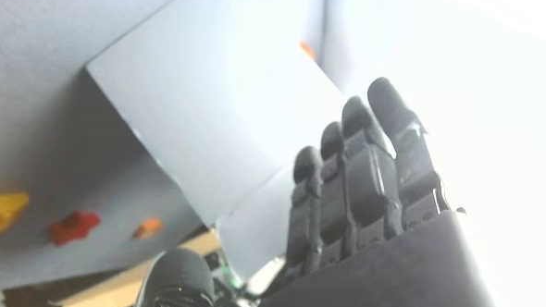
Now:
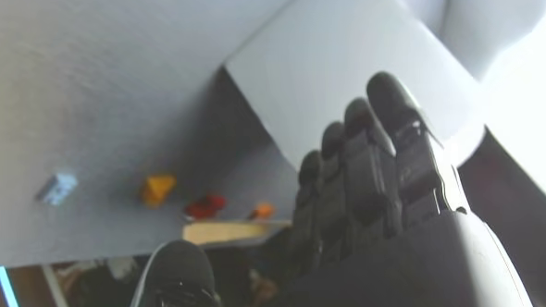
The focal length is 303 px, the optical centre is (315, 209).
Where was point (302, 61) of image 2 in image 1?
[175, 68]
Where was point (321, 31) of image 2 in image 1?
[194, 41]
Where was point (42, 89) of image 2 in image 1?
out of view
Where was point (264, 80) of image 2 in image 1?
[133, 86]
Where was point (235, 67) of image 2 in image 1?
[98, 69]
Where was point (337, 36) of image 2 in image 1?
[211, 47]
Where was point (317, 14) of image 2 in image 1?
[190, 23]
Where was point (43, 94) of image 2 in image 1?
out of view
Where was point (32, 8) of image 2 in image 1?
out of view
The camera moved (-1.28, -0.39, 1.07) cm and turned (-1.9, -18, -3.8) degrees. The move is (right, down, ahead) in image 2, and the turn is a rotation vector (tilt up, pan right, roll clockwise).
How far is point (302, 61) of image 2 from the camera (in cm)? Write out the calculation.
Match in image 1: (175, 68)
Lens distortion: small
Without the rotation = (175, 68) rotated by (1.9, 18, 3.8) degrees = (287, 62)
Shift in x = 287 - 302 = -15 px
Pixels from centre = 287 - 315 = -28 px
Depth = (focal length * move right - pixels from centre * move ahead) / shift = (303 * (-1.28) - (-28) * 1.07) / (-15) = (-387.84 - (-29.96)) / (-15) = -357.88 / (-15) = 23.9 cm
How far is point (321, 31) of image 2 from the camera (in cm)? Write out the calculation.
Match in image 1: (194, 41)
Lens distortion: small
Without the rotation = (194, 41) rotated by (1.9, 18, 3.8) degrees = (305, 35)
Shift in x = 305 - 321 = -16 px
Pixels from centre = 305 - 315 = -10 px
Depth = (focal length * move right - pixels from centre * move ahead) / shift = (303 * (-1.28) - (-10) * 1.07) / (-16) = (-387.84 - (-10.7)) / (-16) = -377.14 / (-16) = 23.6 cm
